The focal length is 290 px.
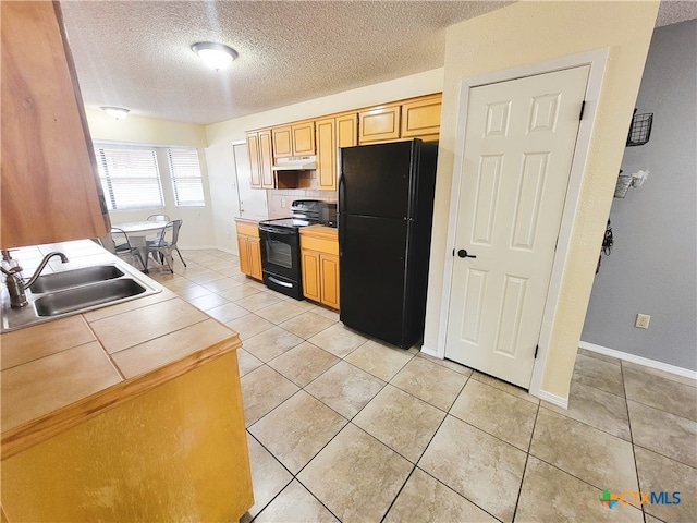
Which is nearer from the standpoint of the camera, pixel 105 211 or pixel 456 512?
pixel 105 211

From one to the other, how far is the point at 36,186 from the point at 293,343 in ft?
7.35

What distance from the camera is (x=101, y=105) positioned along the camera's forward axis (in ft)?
12.6

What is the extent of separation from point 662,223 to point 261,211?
190 inches

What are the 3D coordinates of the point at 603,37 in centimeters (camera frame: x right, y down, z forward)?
(132, -115, 149)

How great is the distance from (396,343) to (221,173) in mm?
4863

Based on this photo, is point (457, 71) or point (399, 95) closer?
point (457, 71)

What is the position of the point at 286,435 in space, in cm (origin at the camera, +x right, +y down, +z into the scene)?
(-37, 105, 174)

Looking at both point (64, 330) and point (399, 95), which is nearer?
point (64, 330)

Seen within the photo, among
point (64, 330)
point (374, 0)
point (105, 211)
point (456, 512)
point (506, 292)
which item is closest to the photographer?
point (105, 211)

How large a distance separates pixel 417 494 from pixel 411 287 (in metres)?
1.41

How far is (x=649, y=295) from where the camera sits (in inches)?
89.4

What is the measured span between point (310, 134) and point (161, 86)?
1.66m

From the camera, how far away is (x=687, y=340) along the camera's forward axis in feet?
7.14

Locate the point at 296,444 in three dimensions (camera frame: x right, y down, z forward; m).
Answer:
(-0.30, 1.06, 1.68)

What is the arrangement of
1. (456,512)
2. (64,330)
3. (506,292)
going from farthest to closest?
(506,292) → (456,512) → (64,330)

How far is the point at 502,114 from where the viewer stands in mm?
1825

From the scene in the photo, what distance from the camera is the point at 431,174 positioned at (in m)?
2.37

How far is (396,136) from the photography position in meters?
2.74

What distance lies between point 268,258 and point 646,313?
385cm

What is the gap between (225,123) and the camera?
17.1ft

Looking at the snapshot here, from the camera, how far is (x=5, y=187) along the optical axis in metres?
0.65

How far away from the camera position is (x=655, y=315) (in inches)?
89.4
